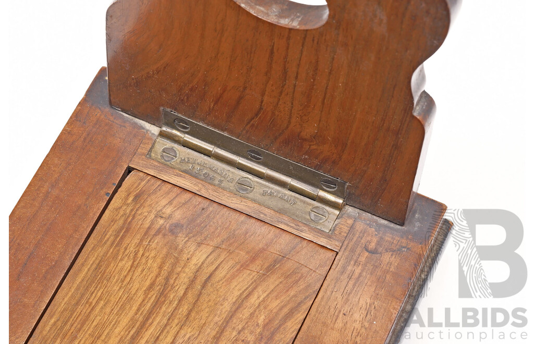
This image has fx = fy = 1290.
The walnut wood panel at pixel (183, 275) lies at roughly 0.42 meters from the camera.
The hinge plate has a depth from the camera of 0.43 meters.
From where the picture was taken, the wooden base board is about 0.43 meters away.
